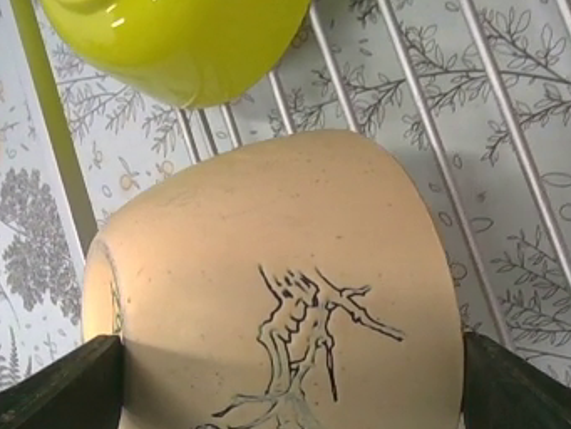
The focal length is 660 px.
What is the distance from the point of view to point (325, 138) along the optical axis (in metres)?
0.169

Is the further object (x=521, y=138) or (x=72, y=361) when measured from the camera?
(x=521, y=138)

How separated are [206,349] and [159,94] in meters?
0.128

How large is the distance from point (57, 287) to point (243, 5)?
0.832 ft

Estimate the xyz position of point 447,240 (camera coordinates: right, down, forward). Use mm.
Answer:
(60, 10, 241)

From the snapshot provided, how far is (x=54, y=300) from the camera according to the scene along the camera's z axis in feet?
1.321

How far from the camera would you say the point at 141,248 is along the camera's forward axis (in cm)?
14.7

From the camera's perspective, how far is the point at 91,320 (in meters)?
0.158

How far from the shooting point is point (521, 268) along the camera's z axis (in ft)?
0.733

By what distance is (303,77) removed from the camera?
277 mm

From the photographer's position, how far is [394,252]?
0.141 m

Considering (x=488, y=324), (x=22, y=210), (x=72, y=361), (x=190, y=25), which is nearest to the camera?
(x=72, y=361)

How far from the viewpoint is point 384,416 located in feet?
0.449

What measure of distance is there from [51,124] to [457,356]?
0.529ft

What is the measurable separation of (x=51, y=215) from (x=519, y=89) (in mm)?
285

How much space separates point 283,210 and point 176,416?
5.1 cm

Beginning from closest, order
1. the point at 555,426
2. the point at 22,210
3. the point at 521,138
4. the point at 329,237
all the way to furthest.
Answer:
the point at 555,426 → the point at 329,237 → the point at 521,138 → the point at 22,210

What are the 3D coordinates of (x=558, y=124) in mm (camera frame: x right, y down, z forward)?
(89, -29, 215)

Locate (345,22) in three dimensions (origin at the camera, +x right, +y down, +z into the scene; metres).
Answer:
(0.024, -0.075, 0.263)

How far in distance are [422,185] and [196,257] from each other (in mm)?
127

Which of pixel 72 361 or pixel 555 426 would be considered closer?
pixel 555 426

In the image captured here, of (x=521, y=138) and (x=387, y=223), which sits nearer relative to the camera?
(x=387, y=223)

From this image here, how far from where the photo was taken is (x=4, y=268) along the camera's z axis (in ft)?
1.433
